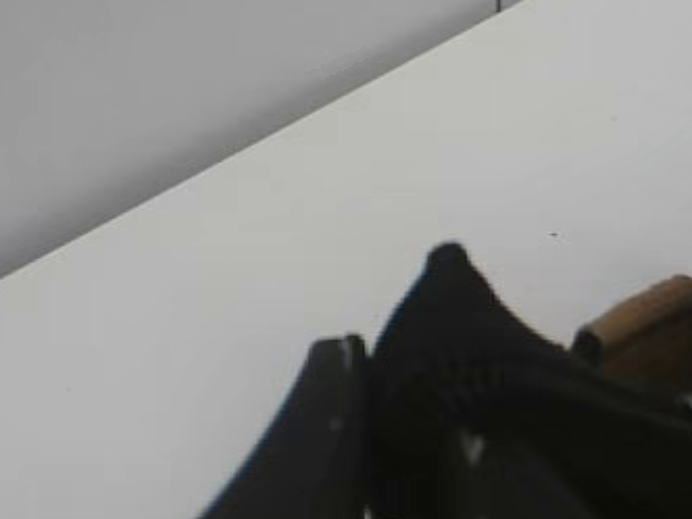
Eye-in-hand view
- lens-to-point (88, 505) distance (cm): 37.2
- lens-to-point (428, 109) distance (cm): 52.0
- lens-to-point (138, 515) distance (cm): 36.9
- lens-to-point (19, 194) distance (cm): 46.8
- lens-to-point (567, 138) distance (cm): 49.3
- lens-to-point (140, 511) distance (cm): 36.9
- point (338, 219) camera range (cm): 46.5
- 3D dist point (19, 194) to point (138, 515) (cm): 17.1
